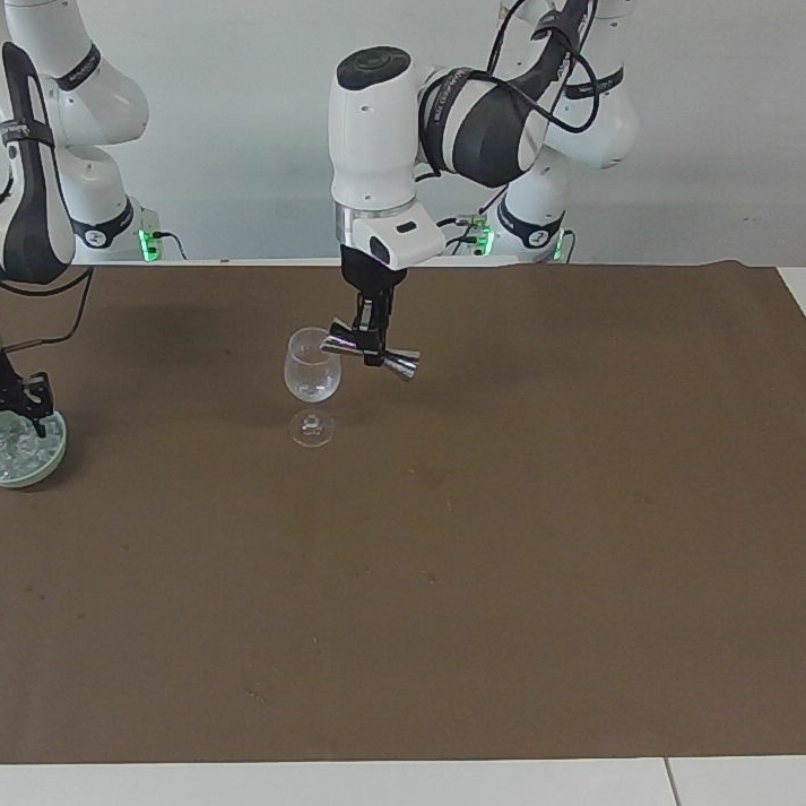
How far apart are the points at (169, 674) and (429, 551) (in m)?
0.366
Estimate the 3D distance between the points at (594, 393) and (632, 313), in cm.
20.1
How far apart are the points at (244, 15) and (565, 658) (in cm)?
139.1
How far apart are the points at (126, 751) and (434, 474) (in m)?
0.529
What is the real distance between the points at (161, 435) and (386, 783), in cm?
55.1
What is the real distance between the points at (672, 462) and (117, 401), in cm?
83.5
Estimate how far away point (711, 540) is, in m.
0.950
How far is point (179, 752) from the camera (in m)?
0.786
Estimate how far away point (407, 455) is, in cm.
102.2
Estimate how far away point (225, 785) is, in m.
0.769
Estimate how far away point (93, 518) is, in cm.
95.3
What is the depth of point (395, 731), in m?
0.801
